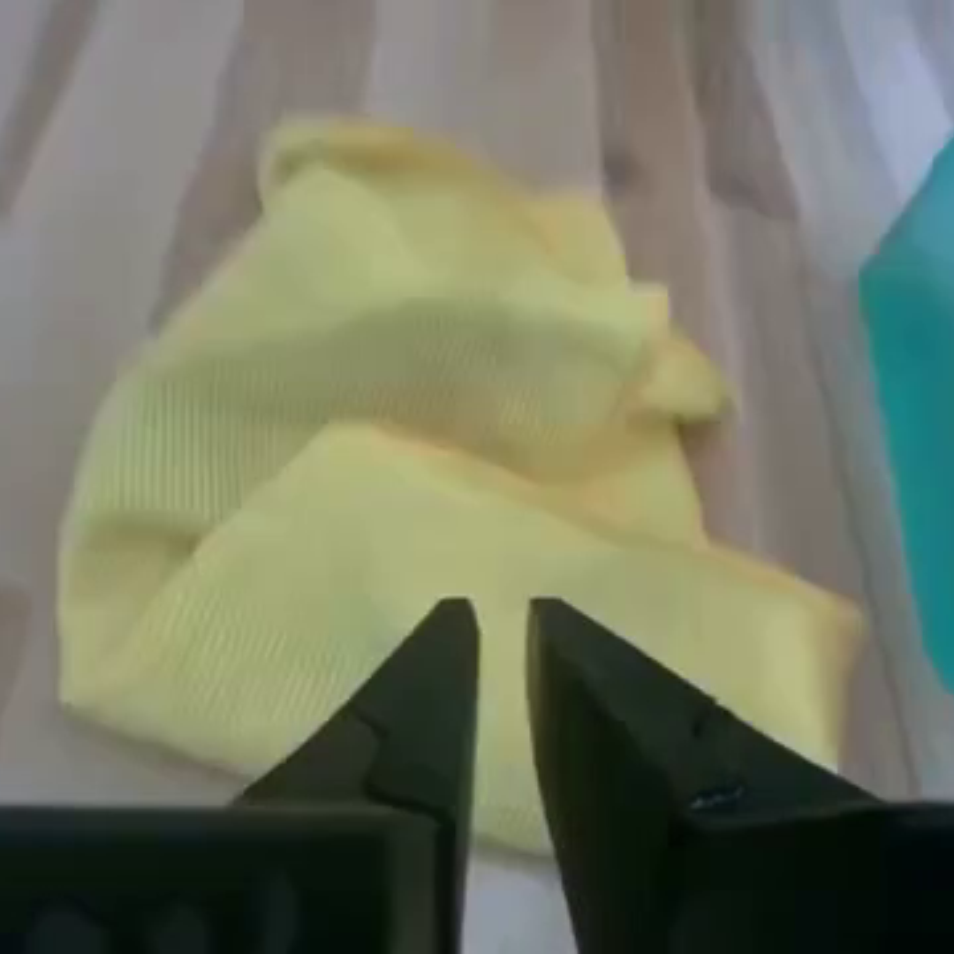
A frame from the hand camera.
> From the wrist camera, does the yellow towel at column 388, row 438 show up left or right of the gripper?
It's left for the yellow towel at column 388, row 438.
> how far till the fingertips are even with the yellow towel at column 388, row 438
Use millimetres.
About 98 mm along the axis.
